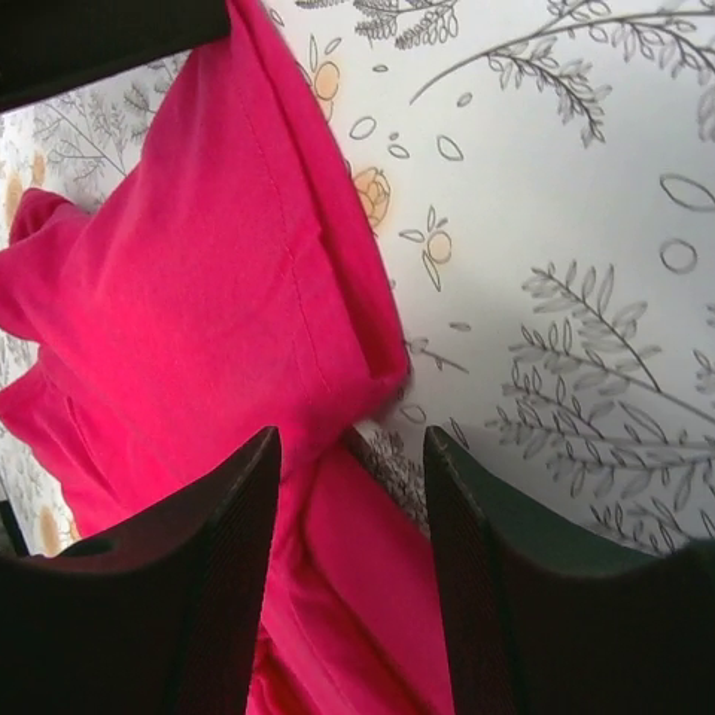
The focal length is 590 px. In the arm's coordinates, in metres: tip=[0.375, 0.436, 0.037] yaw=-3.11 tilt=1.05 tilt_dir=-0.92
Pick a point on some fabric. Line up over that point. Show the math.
Fabric: at (215, 309)
Going straight down, the gripper lands at: (397, 429)
Offset right in the image ≈ -0.067 m
Offset up in the image ≈ 0.033 m
Image right, in the arm's axes = (cos(yaw), sin(yaw)) = (cos(-3.11), sin(-3.11)) = (-1.000, -0.032)
Image up, in the arm's axes = (-sin(yaw), cos(yaw)) = (0.032, -1.000)
Move = offset right · image right + offset up · image up = -0.067 · (-1.000, -0.032) + 0.033 · (0.032, -1.000) = (0.068, -0.031) m
Goal = tip + move = (0.375, 0.436) + (0.068, -0.031) = (0.443, 0.405) m
Distance to move = √(0.068² + (-0.031)²) = 0.075 m
Lined up already (within 0.02 m)? 0.075 ≥ 0.02, so no
